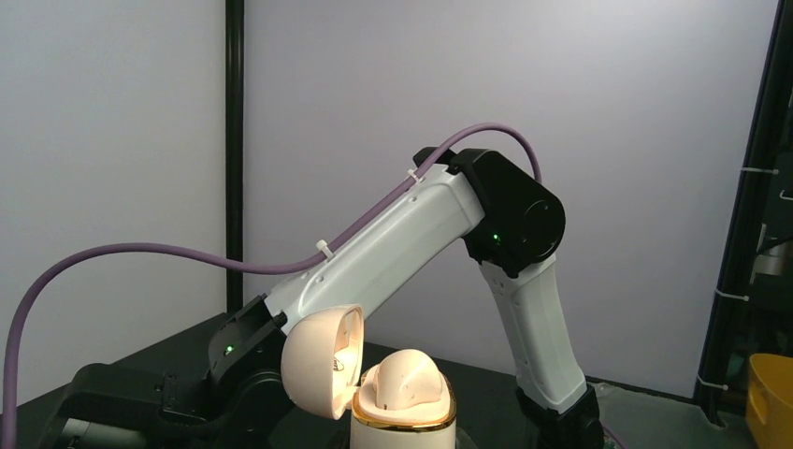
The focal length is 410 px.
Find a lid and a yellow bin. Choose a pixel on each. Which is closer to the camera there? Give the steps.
Lid: pixel (318, 360), depth: about 24.5 cm
Yellow bin: pixel (770, 398), depth: about 55.2 cm
Depths: 24.5 < 55.2
Answer: lid
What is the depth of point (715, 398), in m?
0.690
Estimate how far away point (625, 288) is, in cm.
73.7
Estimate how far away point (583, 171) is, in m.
0.730
